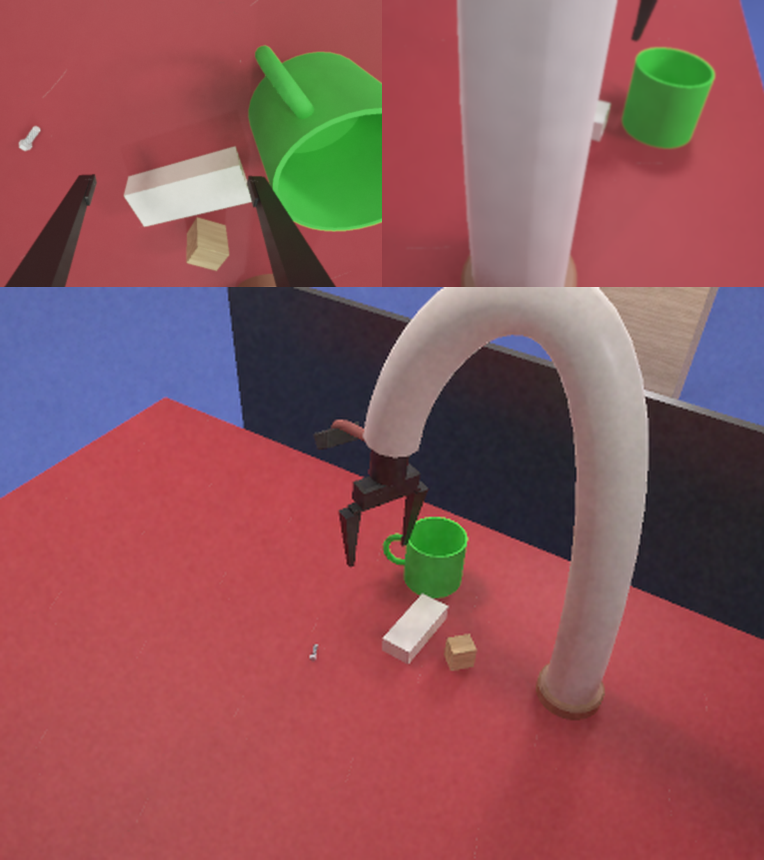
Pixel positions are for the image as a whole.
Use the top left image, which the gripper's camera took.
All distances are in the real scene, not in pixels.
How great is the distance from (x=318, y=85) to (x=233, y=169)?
3.80 inches

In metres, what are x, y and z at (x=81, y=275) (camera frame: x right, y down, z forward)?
(-0.149, 0.179, 0.389)

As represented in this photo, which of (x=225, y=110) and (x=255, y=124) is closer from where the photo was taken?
(x=255, y=124)

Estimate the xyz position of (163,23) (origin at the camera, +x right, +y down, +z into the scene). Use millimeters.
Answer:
(-20, -85, 208)

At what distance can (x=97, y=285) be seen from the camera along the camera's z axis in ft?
1.320

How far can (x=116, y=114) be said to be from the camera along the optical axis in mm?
249

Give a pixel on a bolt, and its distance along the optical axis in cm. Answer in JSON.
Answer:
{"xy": [29, 139], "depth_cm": 25.3}

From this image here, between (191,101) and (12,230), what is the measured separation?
0.888ft

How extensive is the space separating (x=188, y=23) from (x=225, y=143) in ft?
0.354

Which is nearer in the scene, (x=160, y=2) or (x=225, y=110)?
(x=160, y=2)

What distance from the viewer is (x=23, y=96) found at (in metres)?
0.238

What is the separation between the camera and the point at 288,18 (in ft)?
0.682

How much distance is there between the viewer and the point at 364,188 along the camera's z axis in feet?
0.709

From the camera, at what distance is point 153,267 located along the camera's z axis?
14.82 inches

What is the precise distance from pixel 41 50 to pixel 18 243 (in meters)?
0.257

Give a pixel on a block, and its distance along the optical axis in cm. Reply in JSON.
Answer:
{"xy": [188, 187], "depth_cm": 26.0}

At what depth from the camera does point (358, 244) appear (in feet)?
1.140

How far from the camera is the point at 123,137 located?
26.2 centimetres

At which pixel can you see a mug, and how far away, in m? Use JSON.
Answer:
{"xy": [343, 155], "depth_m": 0.246}
